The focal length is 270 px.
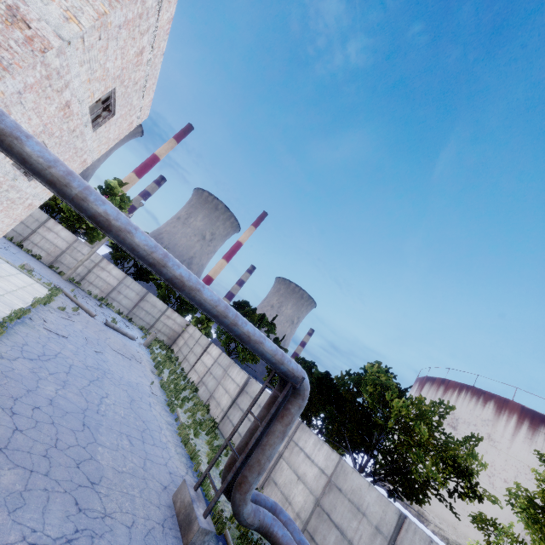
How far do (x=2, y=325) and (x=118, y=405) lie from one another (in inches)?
205

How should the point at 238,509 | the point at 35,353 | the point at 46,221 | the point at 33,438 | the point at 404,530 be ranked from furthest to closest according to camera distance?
the point at 46,221 → the point at 35,353 → the point at 404,530 → the point at 238,509 → the point at 33,438

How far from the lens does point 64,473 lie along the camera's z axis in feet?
21.0

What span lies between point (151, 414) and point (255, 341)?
8.48 m

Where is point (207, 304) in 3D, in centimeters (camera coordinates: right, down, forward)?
(-167, 82, 696)

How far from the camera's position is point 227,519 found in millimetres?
8695

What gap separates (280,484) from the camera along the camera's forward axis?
12.4 metres

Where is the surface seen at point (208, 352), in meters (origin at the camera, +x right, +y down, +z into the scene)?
(-6.05, 7.49, 25.62)

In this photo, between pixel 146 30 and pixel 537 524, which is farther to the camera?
pixel 537 524

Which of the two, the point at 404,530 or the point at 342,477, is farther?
the point at 342,477

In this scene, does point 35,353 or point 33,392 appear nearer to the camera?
point 33,392

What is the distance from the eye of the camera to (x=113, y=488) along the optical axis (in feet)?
23.1

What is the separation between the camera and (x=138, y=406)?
40.7 feet

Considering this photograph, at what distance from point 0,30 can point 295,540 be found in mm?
15955

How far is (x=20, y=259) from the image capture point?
21.6 m

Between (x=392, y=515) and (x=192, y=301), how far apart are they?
970cm

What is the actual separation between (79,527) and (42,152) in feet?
24.4

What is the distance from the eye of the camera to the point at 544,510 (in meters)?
10.7

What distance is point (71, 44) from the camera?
7227 mm

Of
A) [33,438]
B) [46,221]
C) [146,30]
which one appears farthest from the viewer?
[46,221]

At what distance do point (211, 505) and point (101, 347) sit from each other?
40.6 feet

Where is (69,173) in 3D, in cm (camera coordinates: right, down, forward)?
(-406, -198, 544)

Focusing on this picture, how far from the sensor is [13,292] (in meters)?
14.2
